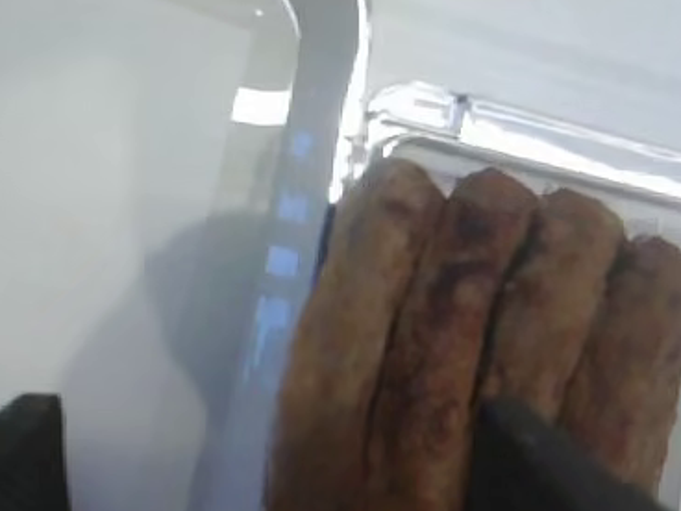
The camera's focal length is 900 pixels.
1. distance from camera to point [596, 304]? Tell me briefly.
Point [596, 304] has a depth from the camera of 179 mm.
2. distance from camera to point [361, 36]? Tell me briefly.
Point [361, 36] has a depth from the camera of 207 mm.
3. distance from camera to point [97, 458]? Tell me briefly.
Point [97, 458] has a depth from the camera of 212 mm.
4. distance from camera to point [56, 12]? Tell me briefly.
Point [56, 12] has a depth from the camera of 210 mm.
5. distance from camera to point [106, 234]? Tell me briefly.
Point [106, 234] has a depth from the camera of 213 mm.
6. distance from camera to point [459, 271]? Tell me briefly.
Point [459, 271] has a depth from the camera of 158 mm.
